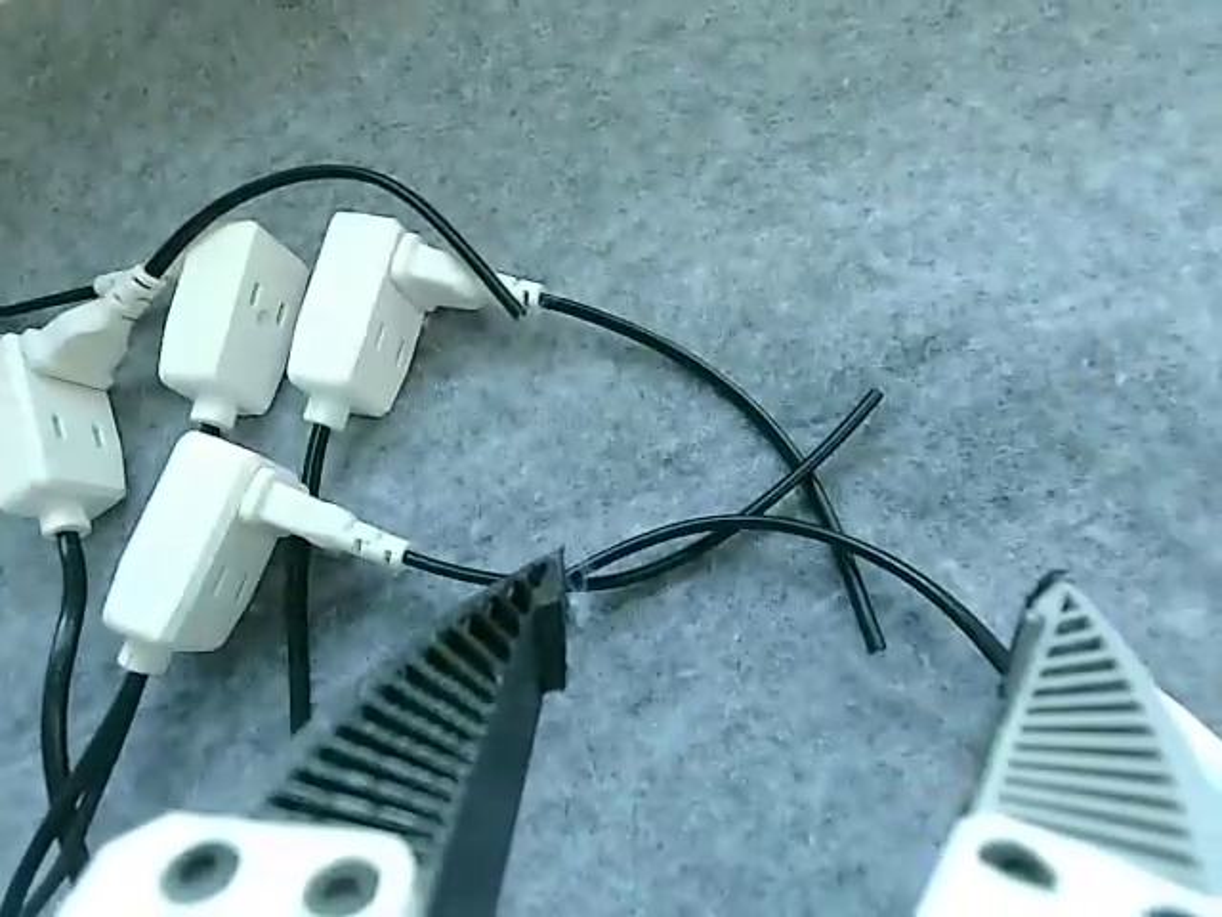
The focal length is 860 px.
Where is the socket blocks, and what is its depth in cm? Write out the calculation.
Location: (228, 318)
Endpoints: (206, 420), (256, 222)
Size in the image = √((256 - 206)² + (420 - 222)²) = 204 px
True size ≈ 5.2 cm
Distance from the camera = focal length · true size / size in the image = 860 · 5.2 / 204 = 21.9 cm
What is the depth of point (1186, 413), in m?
0.186
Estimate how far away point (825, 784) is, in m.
0.178
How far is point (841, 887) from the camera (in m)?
0.173
